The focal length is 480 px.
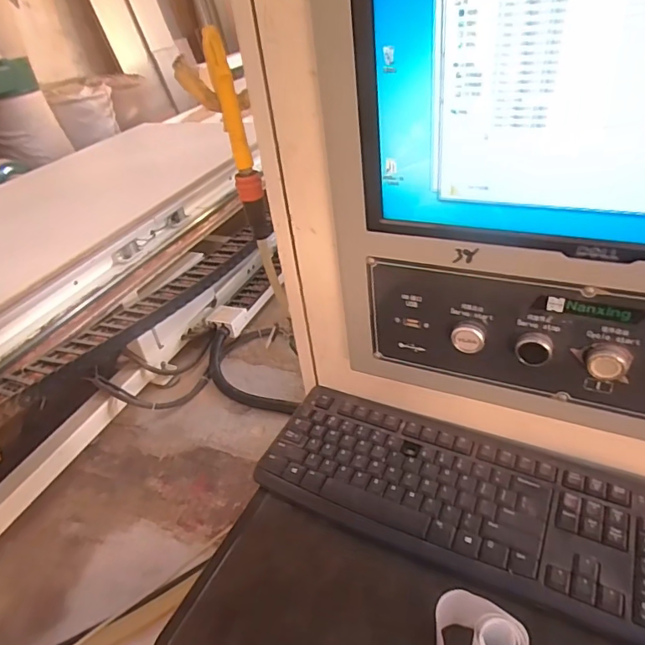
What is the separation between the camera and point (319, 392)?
1.994ft

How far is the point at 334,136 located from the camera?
38.7 centimetres

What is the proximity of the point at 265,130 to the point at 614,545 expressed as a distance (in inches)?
18.82

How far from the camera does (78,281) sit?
1807 millimetres

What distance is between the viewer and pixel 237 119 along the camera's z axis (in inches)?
18.58

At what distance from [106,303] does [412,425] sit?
169.9 centimetres

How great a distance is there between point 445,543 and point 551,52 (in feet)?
1.297

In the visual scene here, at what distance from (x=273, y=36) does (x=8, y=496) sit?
1.902 meters

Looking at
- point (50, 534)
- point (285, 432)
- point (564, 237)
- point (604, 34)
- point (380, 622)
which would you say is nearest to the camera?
point (604, 34)

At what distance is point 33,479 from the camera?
178.0 cm

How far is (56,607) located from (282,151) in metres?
1.779

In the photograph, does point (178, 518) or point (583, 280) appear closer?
point (583, 280)

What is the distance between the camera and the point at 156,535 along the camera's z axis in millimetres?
1633

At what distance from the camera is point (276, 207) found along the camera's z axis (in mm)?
485

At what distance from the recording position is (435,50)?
0.327m

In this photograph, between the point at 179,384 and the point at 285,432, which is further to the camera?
the point at 179,384

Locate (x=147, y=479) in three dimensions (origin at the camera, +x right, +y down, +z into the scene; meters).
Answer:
(-0.672, 0.604, 1.854)

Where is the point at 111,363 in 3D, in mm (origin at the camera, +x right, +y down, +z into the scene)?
(-934, 184, 2137)

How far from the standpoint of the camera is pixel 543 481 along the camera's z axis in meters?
0.472

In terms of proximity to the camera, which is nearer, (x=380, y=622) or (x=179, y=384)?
(x=380, y=622)

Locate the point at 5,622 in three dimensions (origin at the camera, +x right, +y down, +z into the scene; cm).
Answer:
(-98.3, 93.1, 149.5)

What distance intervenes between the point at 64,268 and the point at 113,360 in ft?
1.751

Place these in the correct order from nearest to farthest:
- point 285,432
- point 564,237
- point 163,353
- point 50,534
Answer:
point 564,237
point 285,432
point 50,534
point 163,353
